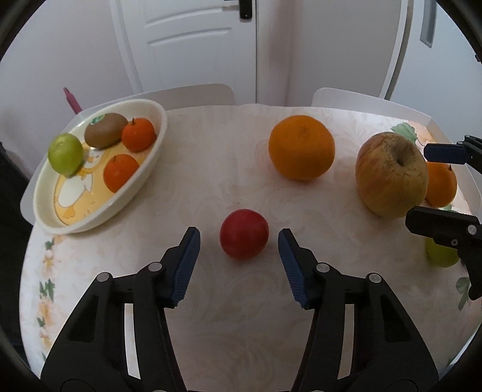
Ranking the small red fruit at [244, 234] and the kiwi at [105, 130] by distance from the camera, which comes out farther? Answer: kiwi
Could you check if the spot at pixel [151, 72] is closer to the camera than 79 inches? True or false? Answer: True
What's the camera depth reading for the spot at pixel [366, 105]? Use inches. Just the number. Answer: 8.1
